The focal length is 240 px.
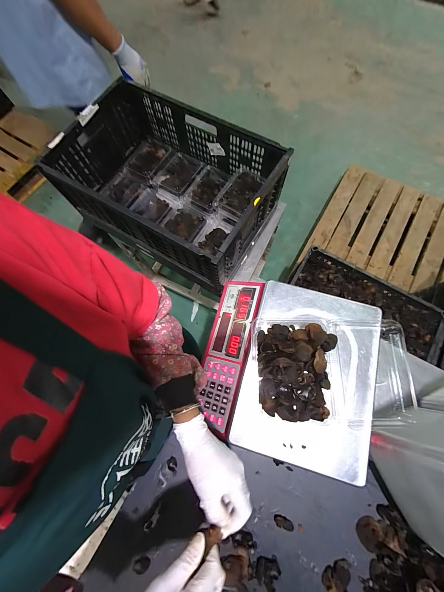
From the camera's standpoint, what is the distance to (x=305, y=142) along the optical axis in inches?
61.57

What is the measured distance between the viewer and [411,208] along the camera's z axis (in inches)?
50.61

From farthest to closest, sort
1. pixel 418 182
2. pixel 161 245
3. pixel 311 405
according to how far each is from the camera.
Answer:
pixel 418 182 → pixel 161 245 → pixel 311 405

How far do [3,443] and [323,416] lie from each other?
0.38 metres

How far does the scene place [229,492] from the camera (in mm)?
297

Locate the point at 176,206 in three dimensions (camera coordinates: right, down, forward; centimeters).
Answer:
(-15.5, -30.6, 80.5)

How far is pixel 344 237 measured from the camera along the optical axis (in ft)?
4.16

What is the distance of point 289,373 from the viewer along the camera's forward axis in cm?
35.5

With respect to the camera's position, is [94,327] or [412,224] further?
[412,224]

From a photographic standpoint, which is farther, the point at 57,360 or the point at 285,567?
the point at 285,567

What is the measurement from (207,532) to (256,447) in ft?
0.41

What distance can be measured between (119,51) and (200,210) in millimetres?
616

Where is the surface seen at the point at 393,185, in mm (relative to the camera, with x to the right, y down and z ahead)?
(963, -618, 1323)

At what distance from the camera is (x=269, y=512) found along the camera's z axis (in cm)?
43.5

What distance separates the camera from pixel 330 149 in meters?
1.55

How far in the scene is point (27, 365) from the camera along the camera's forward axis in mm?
186

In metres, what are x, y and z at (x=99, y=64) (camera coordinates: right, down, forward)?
(-0.431, -0.817, 0.834)

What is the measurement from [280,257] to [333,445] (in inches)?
46.78

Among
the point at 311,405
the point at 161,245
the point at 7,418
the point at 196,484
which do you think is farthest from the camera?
the point at 161,245

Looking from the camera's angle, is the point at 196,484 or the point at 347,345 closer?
the point at 196,484

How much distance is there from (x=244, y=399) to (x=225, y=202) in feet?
1.86

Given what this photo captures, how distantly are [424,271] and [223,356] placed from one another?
4.184 feet

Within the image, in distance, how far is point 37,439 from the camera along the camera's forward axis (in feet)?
0.63
